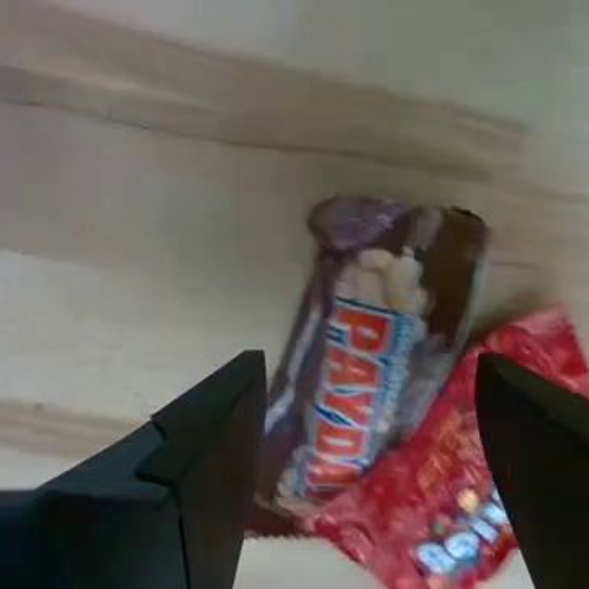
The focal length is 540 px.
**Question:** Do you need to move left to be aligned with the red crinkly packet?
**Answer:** No

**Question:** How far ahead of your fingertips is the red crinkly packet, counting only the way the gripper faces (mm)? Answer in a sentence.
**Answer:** The fingertips would come level with the red crinkly packet after a forward move of 19 mm.

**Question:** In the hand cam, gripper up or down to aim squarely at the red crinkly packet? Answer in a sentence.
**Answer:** Judging by the wrist camera, the tool tip reaches alignment with the red crinkly packet by moving down.

